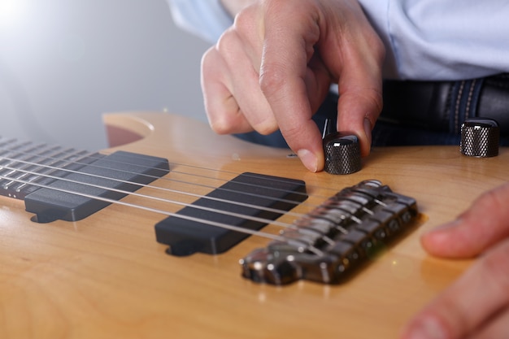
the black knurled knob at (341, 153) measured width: 0.7 inches.
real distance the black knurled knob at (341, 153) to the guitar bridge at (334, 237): 3.6 inches.
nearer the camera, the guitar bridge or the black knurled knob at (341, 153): The guitar bridge.
